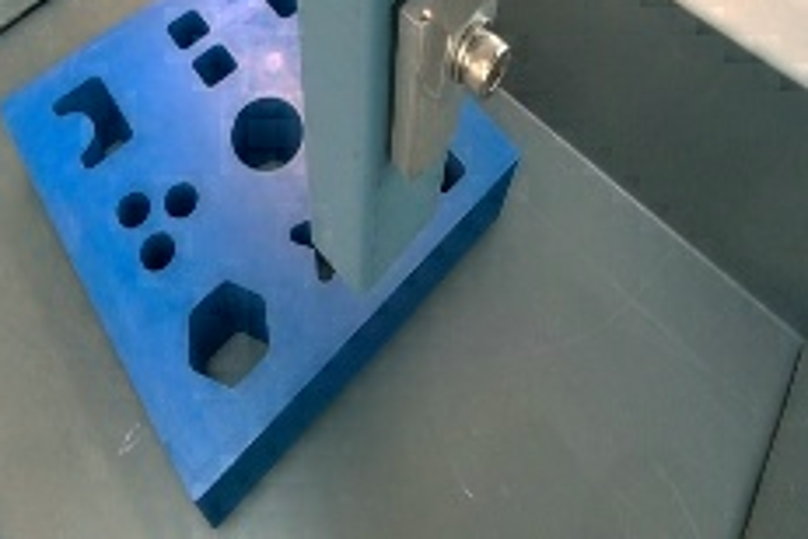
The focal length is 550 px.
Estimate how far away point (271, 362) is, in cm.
26.8
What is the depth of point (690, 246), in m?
0.361
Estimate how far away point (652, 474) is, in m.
0.299
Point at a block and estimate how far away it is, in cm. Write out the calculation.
Position in the image: (166, 155)
Edge pixels: (67, 61), (379, 347)
Size in the image = √((379 - 67)² + (347 - 61)²) = 423 px
True size ≈ 23.9 cm
Distance from the camera = focal length × true size / size in the image = 550 × 23.9 / 423 = 31.1 cm
